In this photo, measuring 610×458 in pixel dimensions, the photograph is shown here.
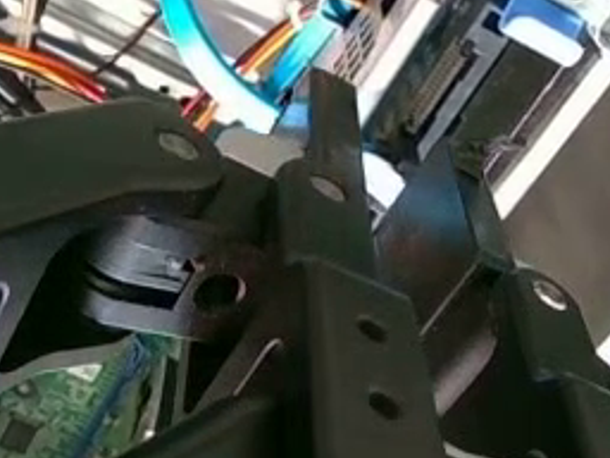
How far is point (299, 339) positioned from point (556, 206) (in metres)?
0.249

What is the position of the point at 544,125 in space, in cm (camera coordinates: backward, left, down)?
(-20.9, -5.3, -2.3)

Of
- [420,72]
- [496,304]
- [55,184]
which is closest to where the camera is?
[55,184]

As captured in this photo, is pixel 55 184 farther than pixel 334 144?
No

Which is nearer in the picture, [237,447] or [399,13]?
[237,447]

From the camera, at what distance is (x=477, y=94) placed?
0.204 m

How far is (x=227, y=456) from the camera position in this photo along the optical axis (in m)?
0.078

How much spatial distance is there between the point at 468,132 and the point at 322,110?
0.075 metres

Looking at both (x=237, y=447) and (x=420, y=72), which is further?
(x=420, y=72)

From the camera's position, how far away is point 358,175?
0.127 metres

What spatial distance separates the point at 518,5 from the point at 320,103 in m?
0.064

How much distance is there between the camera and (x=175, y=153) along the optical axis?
11.0cm

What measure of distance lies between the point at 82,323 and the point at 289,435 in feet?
0.115

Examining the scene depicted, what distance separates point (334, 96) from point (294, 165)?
0.028 metres

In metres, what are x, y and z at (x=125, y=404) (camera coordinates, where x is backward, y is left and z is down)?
(-0.399, 0.076, 0.074)

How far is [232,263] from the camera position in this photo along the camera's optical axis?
115 millimetres

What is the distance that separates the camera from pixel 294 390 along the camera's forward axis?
0.279ft

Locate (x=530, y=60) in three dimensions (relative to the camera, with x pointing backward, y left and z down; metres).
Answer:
(-0.199, -0.048, -0.036)

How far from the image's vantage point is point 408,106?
0.692 ft

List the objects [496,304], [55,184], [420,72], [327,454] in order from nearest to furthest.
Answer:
[327,454]
[55,184]
[496,304]
[420,72]

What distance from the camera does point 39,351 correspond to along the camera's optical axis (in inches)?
4.07

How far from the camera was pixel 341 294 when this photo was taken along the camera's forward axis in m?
0.095
